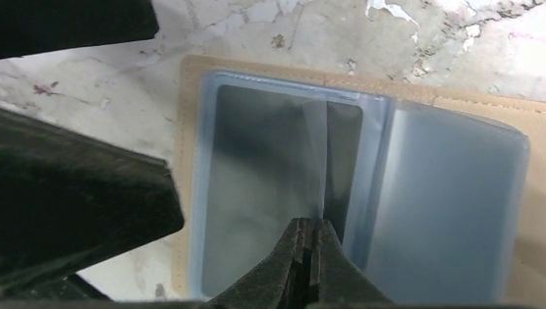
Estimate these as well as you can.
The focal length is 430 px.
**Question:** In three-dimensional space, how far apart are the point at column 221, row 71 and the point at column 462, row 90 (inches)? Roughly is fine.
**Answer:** That's roughly 3 inches.

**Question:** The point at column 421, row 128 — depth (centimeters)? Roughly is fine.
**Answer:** Looks like 13 centimeters.

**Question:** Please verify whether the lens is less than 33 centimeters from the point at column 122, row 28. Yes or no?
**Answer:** Yes

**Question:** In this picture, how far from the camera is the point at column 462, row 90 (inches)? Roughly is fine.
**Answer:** The point at column 462, row 90 sits about 5 inches away.

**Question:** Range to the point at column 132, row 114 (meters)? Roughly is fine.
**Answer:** I'd say 0.19 meters.

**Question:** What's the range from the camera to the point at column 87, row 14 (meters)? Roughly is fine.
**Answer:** That's 0.13 meters.

